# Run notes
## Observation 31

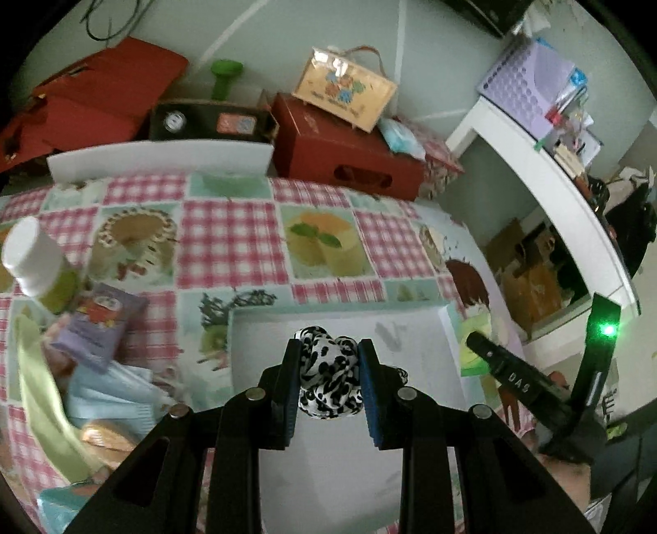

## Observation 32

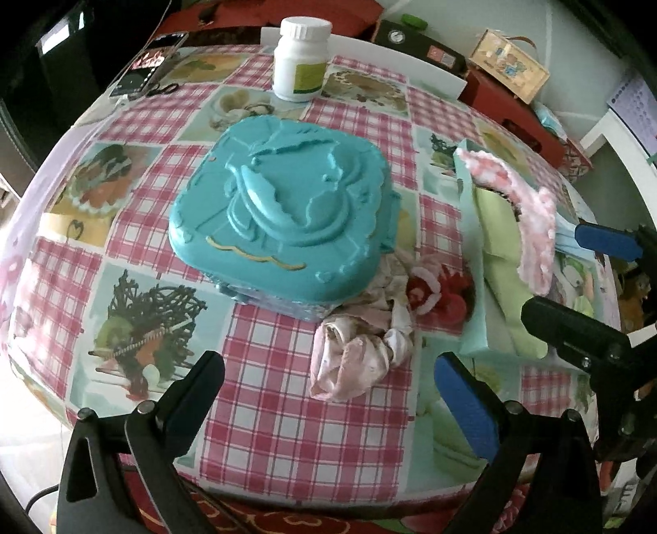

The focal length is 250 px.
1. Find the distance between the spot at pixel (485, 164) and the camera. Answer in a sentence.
From the lens, the spot at pixel (485, 164) is about 18.4 centimetres away.
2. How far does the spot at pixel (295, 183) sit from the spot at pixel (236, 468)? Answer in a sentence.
The distance of the spot at pixel (236, 468) from the spot at pixel (295, 183) is about 15.0 centimetres.
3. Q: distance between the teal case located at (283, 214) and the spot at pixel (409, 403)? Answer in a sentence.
The direct distance between the teal case located at (283, 214) and the spot at pixel (409, 403) works out to 13.8 centimetres.
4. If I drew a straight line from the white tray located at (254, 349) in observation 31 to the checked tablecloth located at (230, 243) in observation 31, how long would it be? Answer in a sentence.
Between the white tray located at (254, 349) in observation 31 and the checked tablecloth located at (230, 243) in observation 31, the distance is 12.4 centimetres.
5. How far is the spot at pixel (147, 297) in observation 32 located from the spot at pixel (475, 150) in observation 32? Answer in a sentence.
The spot at pixel (147, 297) in observation 32 and the spot at pixel (475, 150) in observation 32 sit about 34.2 centimetres from each other.
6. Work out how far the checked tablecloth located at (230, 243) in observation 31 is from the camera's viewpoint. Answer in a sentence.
The distance from the camera to the checked tablecloth located at (230, 243) in observation 31 comes out to 26.7 centimetres.
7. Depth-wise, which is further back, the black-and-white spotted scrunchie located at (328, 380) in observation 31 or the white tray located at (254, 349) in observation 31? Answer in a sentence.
Between the black-and-white spotted scrunchie located at (328, 380) in observation 31 and the white tray located at (254, 349) in observation 31, the more distant from the lens is the white tray.
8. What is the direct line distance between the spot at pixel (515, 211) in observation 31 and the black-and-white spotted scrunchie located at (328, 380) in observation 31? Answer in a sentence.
The actual distance between the spot at pixel (515, 211) in observation 31 and the black-and-white spotted scrunchie located at (328, 380) in observation 31 is close to 169.9 centimetres.
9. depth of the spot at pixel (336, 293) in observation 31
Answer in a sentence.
The depth of the spot at pixel (336, 293) in observation 31 is 29.0 centimetres.
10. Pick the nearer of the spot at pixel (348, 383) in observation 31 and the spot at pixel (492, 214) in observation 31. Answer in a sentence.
Between the spot at pixel (348, 383) in observation 31 and the spot at pixel (492, 214) in observation 31, the lens is nearest to the spot at pixel (348, 383) in observation 31.
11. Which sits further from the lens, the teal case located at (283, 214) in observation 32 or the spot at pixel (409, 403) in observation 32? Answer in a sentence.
As for the spot at pixel (409, 403) in observation 32 and the teal case located at (283, 214) in observation 32, the farther away is the spot at pixel (409, 403) in observation 32.
